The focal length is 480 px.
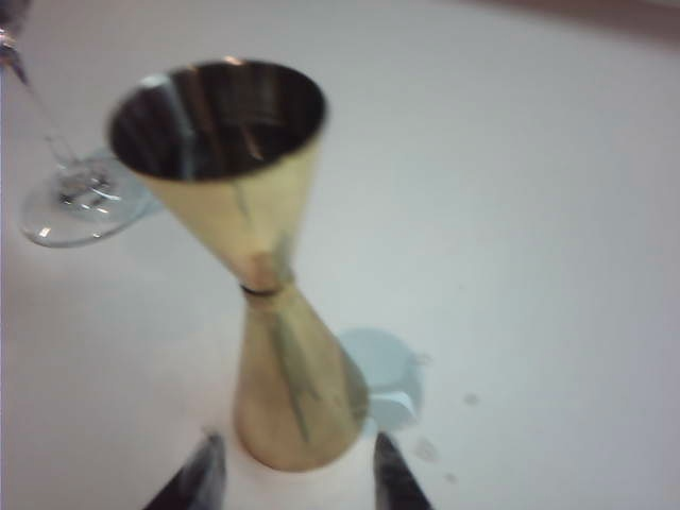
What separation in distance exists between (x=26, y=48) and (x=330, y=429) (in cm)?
45.9

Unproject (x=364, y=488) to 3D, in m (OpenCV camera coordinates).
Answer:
(0.006, 0.080, 0.166)

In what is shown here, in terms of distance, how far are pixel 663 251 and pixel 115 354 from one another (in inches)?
9.98

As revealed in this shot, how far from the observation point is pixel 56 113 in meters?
0.35

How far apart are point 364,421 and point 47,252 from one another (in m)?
0.19

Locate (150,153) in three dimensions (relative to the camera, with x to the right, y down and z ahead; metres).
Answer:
(-0.042, -0.021, 0.104)

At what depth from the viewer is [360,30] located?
417 millimetres

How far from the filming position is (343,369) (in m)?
0.18

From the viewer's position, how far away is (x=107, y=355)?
0.21 m

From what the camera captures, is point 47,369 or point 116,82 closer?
point 47,369

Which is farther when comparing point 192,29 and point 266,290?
point 192,29

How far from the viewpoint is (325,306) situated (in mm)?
219

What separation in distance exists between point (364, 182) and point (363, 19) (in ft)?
0.75

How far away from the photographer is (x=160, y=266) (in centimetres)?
24.2

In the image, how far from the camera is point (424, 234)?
0.25 metres

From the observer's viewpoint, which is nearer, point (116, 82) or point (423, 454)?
point (423, 454)

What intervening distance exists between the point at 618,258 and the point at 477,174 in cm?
8.6

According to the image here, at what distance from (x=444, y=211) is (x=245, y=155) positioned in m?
0.16

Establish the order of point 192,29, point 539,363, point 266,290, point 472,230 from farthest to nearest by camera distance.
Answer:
point 192,29 → point 472,230 → point 539,363 → point 266,290

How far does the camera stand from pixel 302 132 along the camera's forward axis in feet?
0.36

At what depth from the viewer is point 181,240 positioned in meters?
0.25

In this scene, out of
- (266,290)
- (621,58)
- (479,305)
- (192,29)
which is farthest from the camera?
(192,29)

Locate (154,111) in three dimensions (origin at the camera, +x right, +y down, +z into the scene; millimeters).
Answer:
(-42, -31, 106)
